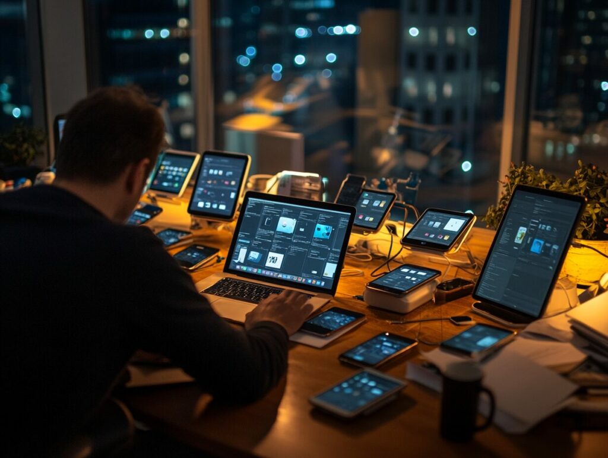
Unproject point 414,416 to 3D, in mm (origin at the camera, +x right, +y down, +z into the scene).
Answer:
(249, 423, 1546)

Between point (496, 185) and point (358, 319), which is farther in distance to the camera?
point (496, 185)

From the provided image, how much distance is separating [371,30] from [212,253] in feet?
10.1

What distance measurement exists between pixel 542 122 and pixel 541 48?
51 centimetres

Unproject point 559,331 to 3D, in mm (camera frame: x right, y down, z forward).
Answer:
(681, 273, 1833)

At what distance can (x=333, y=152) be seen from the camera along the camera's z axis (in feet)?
20.6

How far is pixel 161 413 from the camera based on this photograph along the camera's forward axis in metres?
1.57

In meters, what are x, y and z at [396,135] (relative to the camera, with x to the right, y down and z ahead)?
(0.77, -0.77, 5.66)

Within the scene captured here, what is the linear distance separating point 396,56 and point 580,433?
14.0 feet

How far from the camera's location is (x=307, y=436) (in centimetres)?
146

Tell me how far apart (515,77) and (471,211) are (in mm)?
1192

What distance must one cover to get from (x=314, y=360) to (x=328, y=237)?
52 centimetres

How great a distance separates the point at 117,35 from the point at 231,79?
0.97m

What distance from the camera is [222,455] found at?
1.45 meters

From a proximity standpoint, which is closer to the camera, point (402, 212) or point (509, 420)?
point (509, 420)

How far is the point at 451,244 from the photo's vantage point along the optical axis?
92.5 inches

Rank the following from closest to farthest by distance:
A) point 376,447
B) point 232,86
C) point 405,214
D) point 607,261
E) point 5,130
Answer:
point 376,447
point 607,261
point 405,214
point 5,130
point 232,86

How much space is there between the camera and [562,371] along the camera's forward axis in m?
1.66

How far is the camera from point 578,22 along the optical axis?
3.82 meters

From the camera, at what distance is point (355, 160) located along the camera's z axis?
5.88 metres

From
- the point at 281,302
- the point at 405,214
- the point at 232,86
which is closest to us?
the point at 281,302

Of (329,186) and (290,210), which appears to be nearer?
(290,210)

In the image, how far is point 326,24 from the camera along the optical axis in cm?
521
